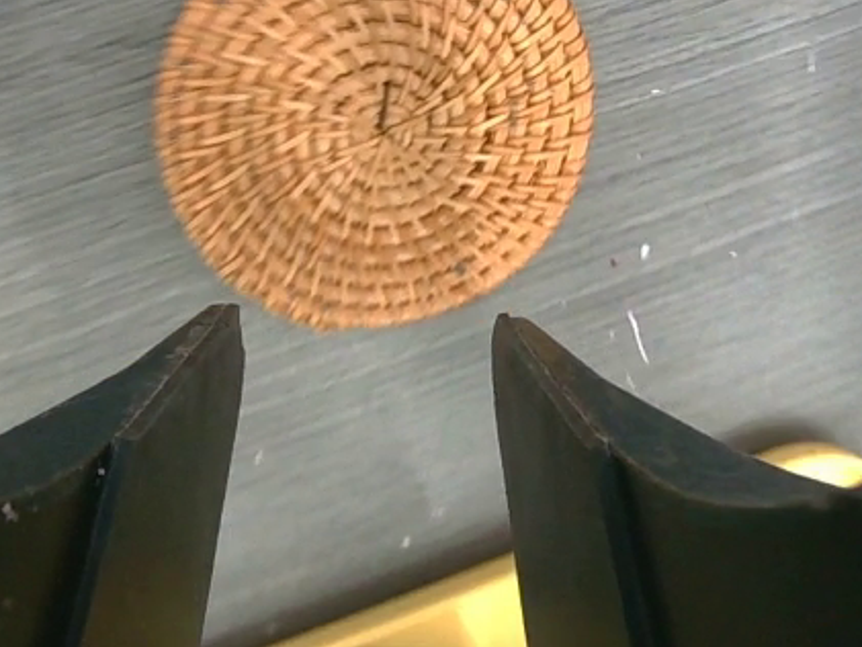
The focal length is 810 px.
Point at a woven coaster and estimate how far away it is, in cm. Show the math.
Location: (373, 101)
Edges: (156, 112), (592, 112)
Apparent size = 592 - 156 = 436 px
Actual size ≈ 9.8 cm
Distance = focal length * actual size / apparent size = 810 * 9.8 / 436 = 18.2 cm
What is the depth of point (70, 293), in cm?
18.3
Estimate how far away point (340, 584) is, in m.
0.22
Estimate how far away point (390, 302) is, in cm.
19.3
